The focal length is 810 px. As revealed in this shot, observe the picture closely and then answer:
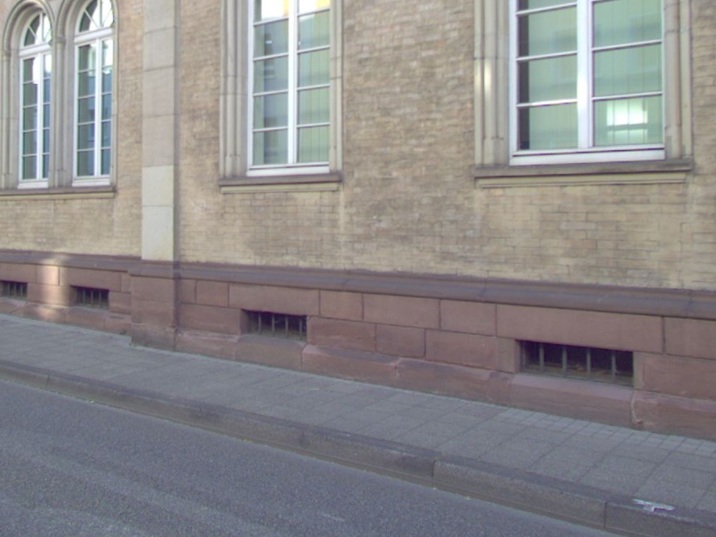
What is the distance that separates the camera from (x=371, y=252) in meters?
7.28

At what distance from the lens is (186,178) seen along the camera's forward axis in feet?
28.1

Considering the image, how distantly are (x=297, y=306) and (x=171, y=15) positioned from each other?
11.3 ft

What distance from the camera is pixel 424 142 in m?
6.90

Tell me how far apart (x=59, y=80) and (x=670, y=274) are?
7.93 m

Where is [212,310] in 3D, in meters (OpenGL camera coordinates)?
(-1.51, -0.43, -8.31)

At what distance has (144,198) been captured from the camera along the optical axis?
9371mm

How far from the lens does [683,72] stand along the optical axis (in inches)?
231

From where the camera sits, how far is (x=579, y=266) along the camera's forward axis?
634cm

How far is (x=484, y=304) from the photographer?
665cm

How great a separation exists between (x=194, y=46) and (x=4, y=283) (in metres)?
5.24

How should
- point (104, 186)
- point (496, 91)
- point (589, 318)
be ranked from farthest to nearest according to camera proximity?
point (104, 186)
point (496, 91)
point (589, 318)

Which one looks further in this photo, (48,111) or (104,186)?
(48,111)

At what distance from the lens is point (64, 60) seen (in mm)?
10348

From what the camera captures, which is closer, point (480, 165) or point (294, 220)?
point (480, 165)

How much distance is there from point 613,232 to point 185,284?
4351mm

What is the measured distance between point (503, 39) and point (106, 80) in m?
5.81

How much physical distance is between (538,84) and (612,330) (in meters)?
2.23

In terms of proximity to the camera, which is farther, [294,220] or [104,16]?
[104,16]

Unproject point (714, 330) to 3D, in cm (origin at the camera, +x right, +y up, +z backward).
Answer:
(227, -37, -577)

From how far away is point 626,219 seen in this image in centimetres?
610

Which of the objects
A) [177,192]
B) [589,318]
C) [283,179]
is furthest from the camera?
[177,192]

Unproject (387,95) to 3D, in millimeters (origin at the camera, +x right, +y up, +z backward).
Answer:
(244, 1475, -7137)
